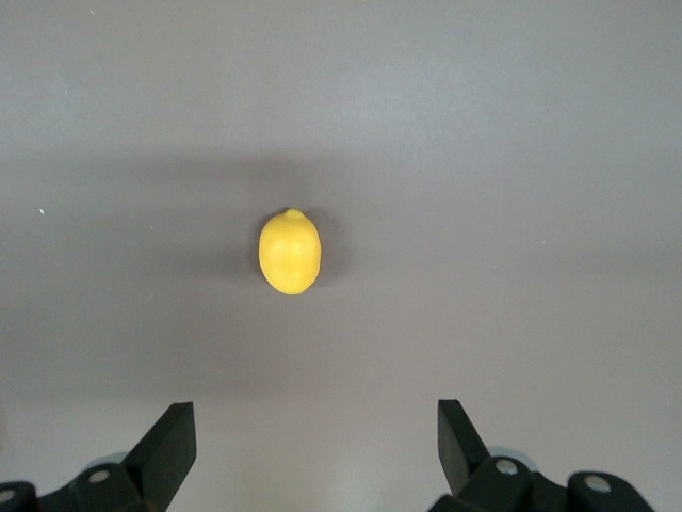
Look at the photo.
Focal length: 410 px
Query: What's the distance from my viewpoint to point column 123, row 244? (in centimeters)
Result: 46.4 cm
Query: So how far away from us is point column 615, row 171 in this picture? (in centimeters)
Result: 45.1 cm
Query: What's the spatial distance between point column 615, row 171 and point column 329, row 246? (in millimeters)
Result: 327 mm
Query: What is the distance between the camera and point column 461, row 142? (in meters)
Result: 0.439 m
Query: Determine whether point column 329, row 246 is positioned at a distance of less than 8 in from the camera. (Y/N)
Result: N
